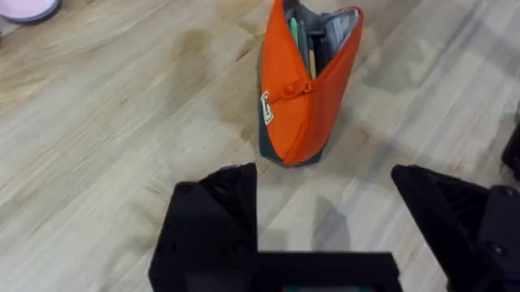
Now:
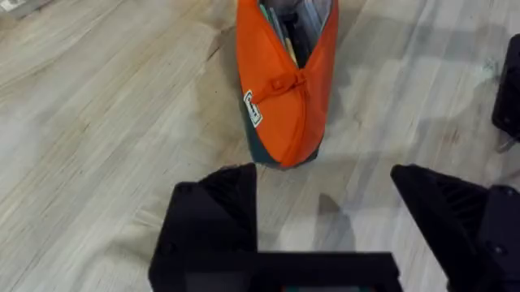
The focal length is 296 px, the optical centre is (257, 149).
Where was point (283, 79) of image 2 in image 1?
[295, 85]
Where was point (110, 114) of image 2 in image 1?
[146, 94]
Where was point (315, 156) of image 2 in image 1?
[318, 159]
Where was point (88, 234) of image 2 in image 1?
[110, 189]
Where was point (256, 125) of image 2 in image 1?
[267, 122]
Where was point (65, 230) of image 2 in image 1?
[92, 183]
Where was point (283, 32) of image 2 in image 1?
[307, 45]
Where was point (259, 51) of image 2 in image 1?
[280, 58]
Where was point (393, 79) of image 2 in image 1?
[408, 102]
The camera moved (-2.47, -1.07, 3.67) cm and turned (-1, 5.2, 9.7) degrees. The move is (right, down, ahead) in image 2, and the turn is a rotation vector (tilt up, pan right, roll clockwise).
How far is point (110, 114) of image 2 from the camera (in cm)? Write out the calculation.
Same point in image 1: (146, 94)
Lens distortion: small
With the camera's turn undone = (146, 94) rotated by (1, -5.2, -9.7) degrees = (105, 109)
Shift in x = 105 - 110 = -5 px, too small to triangulate
Depth: about 32.9 cm
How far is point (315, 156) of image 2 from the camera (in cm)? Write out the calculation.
Same point in image 1: (318, 159)
Lens distortion: small
With the camera's turn undone = (318, 159) rotated by (1, -5.2, -9.7) degrees = (291, 146)
Shift in x = 291 - 315 = -24 px
Pixels from centre = 291 - 257 = 34 px
Depth = (focal length * move right - pixels from centre * move ahead) / shift = (296 * (-2.47) - 34 * 3.67) / (-24) = (-731.12 - 124.78) / (-24) = -855.9 / (-24) = 35.7 cm
